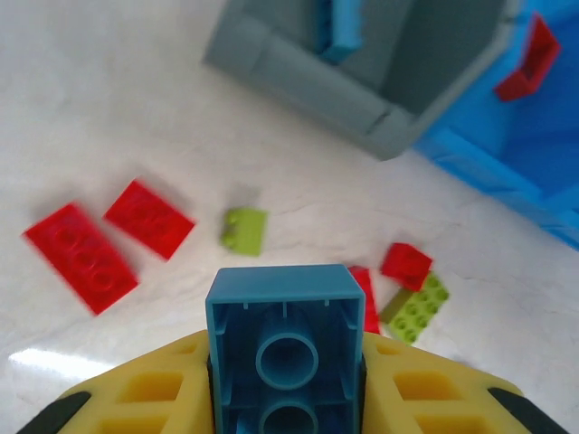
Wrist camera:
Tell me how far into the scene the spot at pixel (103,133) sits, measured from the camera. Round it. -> 23 cm.
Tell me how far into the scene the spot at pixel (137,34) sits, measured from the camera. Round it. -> 24 cm.
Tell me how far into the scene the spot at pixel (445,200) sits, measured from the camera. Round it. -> 34 cm.
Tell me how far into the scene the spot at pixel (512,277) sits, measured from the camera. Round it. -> 37 cm.
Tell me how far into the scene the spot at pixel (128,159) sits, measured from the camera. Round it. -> 24 cm.
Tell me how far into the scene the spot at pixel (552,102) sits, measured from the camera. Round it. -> 33 cm.
